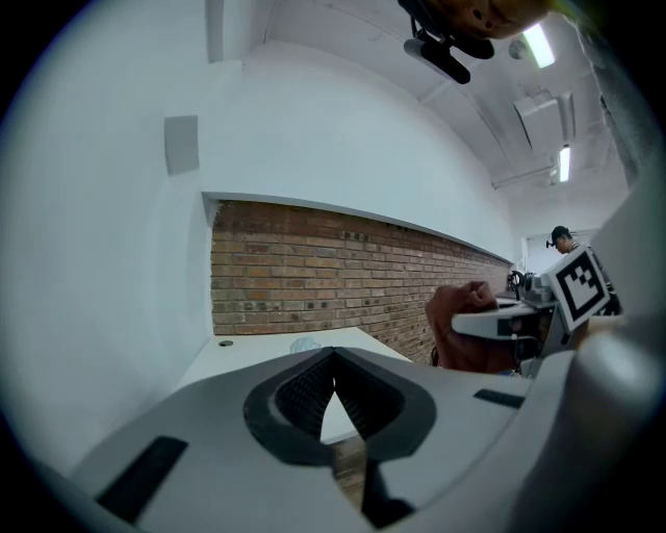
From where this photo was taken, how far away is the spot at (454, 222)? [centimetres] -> 123.9 centimetres
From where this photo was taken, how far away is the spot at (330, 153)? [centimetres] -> 77.2 centimetres
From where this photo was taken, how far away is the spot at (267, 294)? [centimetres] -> 77.9 centimetres
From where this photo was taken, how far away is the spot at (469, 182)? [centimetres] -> 151.5 centimetres
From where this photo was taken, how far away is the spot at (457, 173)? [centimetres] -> 137.9 centimetres
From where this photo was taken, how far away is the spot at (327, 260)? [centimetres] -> 91.0 centimetres
